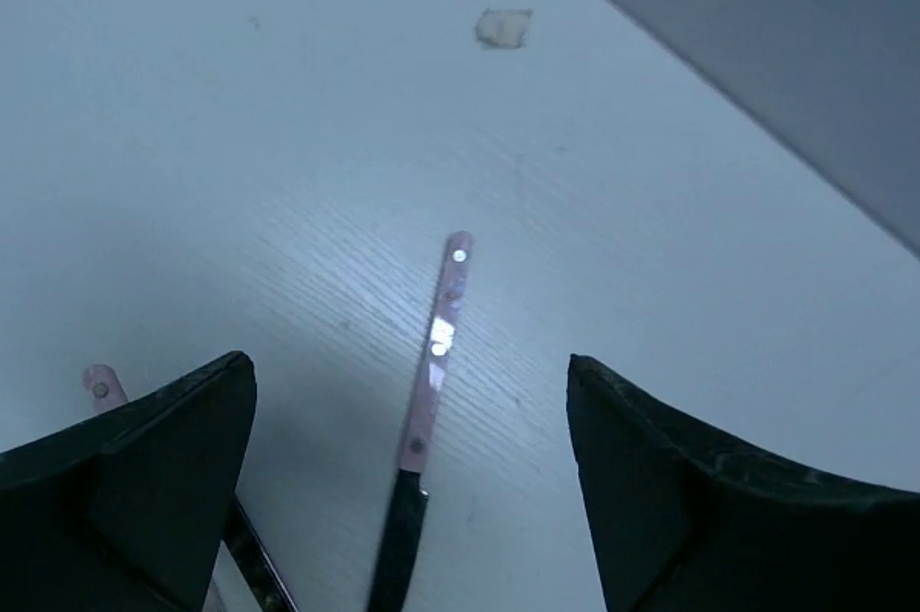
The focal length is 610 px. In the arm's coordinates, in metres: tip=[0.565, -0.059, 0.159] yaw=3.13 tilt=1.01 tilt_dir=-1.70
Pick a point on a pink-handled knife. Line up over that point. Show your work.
Pink-handled knife: at (423, 394)
Spot straight below the gripper: (363, 368)
Gap right in the image: about 0.028 m
Gap up in the image: about -0.012 m
Image right, in the arm's axes = (cos(yaw), sin(yaw)) = (cos(3.13), sin(3.13)) = (-1.000, 0.012)
Image up, in the arm's axes = (-sin(yaw), cos(yaw)) = (-0.012, -1.000)
Move = gap right * image right + gap up * image up = 0.028 * (-1.000, 0.012) + (-0.012) * (-0.012, -1.000) = (-0.028, 0.012) m
Target = tip + move = (0.565, -0.059) + (-0.028, 0.012) = (0.537, -0.047) m
Length of the move = sqrt((-0.028)^2 + 0.012^2) = 0.030 m
Lined up already (within 0.02 m)? 0.030 >= 0.02, so no
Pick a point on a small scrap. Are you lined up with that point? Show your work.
Small scrap: at (503, 28)
Spot straight below the gripper: (363, 368)
Gap right in the image: about 0.065 m
Gap up in the image: about 0.170 m
Image right, in the arm's axes = (cos(yaw), sin(yaw)) = (cos(3.13), sin(3.13)) = (-1.000, 0.012)
Image up, in the arm's axes = (-sin(yaw), cos(yaw)) = (-0.012, -1.000)
Move = gap right * image right + gap up * image up = 0.065 * (-1.000, 0.012) + 0.170 * (-0.012, -1.000) = (-0.067, -0.169) m
Target = tip + move = (0.565, -0.059) + (-0.067, -0.169) = (0.498, -0.228) m
Length of the move = sqrt((-0.067)^2 + (-0.169)^2) = 0.182 m
Lined up (within 0.02 m)? 0.182 >= 0.02, so no
